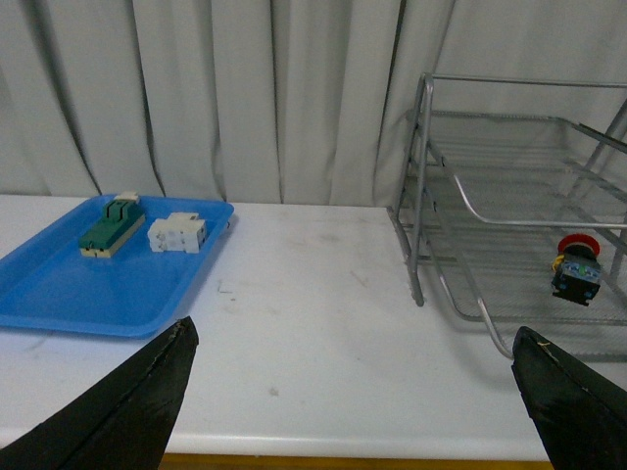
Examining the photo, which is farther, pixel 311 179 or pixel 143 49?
pixel 311 179

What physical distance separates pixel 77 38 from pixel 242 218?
362 mm

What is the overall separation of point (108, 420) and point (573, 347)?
20.15 inches

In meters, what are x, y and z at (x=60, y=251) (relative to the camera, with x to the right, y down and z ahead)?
(-0.377, 0.016, 0.579)

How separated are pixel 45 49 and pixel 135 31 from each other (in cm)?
14.8

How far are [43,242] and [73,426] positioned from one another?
0.603 meters

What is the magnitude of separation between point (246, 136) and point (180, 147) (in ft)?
0.378

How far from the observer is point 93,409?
0.067 metres

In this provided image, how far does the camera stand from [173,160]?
2.219 ft

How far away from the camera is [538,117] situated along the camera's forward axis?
2.042 feet

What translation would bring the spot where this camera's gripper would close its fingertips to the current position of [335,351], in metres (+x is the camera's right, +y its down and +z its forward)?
(0.016, 0.101, 0.332)

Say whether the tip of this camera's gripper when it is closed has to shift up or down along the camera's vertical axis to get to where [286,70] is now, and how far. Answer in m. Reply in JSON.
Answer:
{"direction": "up", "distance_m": 0.282}

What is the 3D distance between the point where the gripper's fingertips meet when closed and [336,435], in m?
0.290

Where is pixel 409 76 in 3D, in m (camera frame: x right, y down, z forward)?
(0.148, -0.251, 0.596)

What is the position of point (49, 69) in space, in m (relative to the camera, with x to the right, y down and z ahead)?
(-0.410, -0.267, 0.602)

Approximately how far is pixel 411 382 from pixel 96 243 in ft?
1.510

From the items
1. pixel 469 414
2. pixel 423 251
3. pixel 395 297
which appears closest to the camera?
pixel 469 414

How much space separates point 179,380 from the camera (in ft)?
0.297

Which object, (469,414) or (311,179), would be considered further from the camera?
(311,179)

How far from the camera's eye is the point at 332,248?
0.615 m

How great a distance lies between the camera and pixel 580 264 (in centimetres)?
40.5

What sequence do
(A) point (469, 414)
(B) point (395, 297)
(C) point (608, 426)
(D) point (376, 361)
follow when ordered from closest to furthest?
(C) point (608, 426) → (A) point (469, 414) → (D) point (376, 361) → (B) point (395, 297)

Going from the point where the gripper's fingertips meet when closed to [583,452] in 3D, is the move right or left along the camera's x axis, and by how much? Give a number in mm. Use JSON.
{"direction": "right", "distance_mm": 44}

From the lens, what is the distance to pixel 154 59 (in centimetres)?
58.1

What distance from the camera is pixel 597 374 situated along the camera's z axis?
0.261 ft

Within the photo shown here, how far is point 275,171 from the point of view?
0.693 m

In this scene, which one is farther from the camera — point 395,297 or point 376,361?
point 395,297
